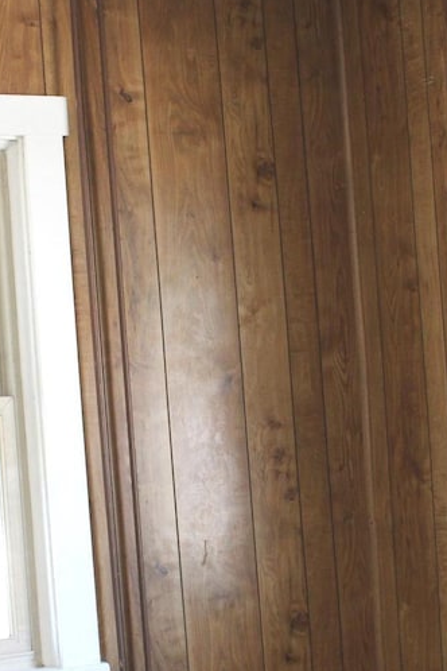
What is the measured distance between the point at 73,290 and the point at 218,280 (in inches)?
17.8

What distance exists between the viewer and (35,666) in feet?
12.4

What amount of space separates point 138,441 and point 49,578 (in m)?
0.46

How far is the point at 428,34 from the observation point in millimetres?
3942

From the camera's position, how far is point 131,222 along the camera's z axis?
3964 mm

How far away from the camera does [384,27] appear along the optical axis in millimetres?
4120

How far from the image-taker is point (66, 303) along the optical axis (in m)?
3.83

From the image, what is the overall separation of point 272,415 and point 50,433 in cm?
70

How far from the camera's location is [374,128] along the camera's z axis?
13.7ft

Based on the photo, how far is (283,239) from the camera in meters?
4.19

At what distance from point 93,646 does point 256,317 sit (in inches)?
41.6

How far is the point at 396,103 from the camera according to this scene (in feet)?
13.4

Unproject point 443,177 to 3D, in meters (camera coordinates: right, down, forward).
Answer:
(0.60, -0.43, 3.89)

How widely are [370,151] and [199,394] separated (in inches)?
34.7

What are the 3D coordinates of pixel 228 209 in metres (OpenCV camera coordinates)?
(0.01, -0.36, 4.11)

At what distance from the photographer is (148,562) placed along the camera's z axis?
154 inches

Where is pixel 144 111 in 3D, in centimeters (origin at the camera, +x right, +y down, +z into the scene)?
(-22, -63, 401)

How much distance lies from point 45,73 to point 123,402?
92 centimetres
